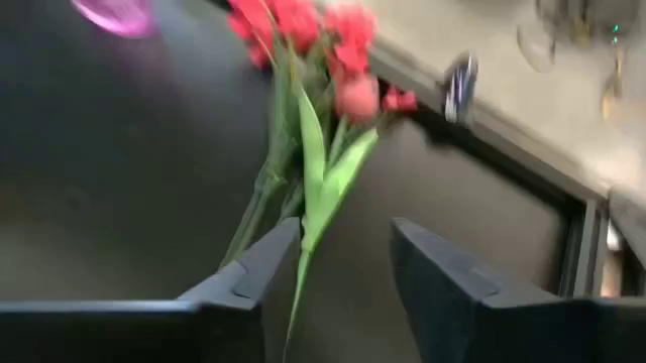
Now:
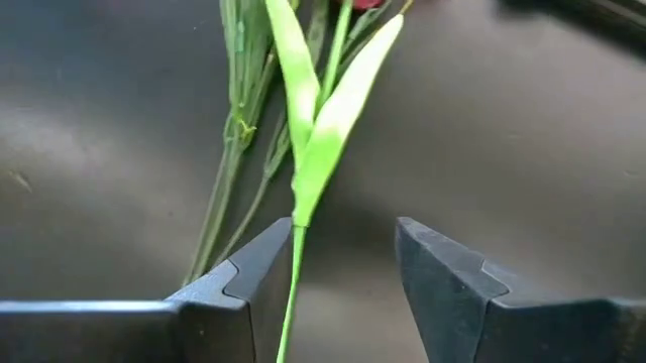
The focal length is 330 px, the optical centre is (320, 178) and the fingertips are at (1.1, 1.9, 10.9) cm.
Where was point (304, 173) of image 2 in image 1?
[313, 212]
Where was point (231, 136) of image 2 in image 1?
[262, 185]
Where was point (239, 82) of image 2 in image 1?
[275, 149]
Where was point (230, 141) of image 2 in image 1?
[260, 189]
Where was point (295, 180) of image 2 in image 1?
[304, 218]
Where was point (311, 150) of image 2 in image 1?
[320, 196]
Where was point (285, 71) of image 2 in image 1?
[305, 147]
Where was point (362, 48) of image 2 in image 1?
[352, 146]
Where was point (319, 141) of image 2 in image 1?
[326, 192]
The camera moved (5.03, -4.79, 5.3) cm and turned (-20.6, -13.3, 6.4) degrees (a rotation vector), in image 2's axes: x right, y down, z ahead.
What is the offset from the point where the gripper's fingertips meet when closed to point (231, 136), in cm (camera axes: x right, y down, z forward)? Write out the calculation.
Match in image 1: (262, 185)
Lens distortion: small
Without the rotation = (262, 185) rotated by (20.6, 13.3, -6.4) degrees = (333, 65)
Parallax in x = 333 - 231 = 102 px
Pixels from centre = 333 - 320 = 13 px
Depth = (focal length * move right - pixels from centre * move ahead) / parallax = (330 * 5.03 - 13 * 5.3) / 102 = (1659.9 - 68.9) / 102 = 1591 / 102 = 15.6 cm
Right of the camera = (x - centre x) * depth / focal length = (231 - 320) * 15.6 / 330 = -4.2 cm
Down from the camera = (y - centre y) * depth / focal length = (136 - 178) * 15.6 / 330 = -2.0 cm
From the fingertips = (right, down, depth) - fingertips = (-4.2, -2.0, 15.6) - (1.1, 1.9, 10.9) = (-5.3, -3.9, 4.7) cm
Between the fingers? no
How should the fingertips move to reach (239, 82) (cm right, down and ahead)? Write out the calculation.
Match in image 1: (275, 149)
Lens distortion: small
Without the rotation = (275, 149) rotated by (20.6, 13.3, -6.4) degrees = (342, 22)
Parallax in x = 342 - 239 = 103 px
Pixels from centre = 342 - 320 = 22 px
Depth = (focal length * move right - pixels from centre * move ahead) / parallax = (330 * 5.03 - 22 * 5.3) / 103 = (1659.9 - 116.6) / 103 = 1543.3 / 103 = 15.0 cm
Right of the camera = (x - centre x) * depth / focal length = (239 - 320) * 15.0 / 330 = -3.7 cm
Down from the camera = (y - centre y) * depth / focal length = (82 - 178) * 15.0 / 330 = -4.4 cm
From the fingertips = (right, down, depth) - fingertips = (-3.7, -4.4, 15.0) - (1.1, 1.9, 10.9) = (-4.8, -6.3, 4.1) cm
Between the fingers? no
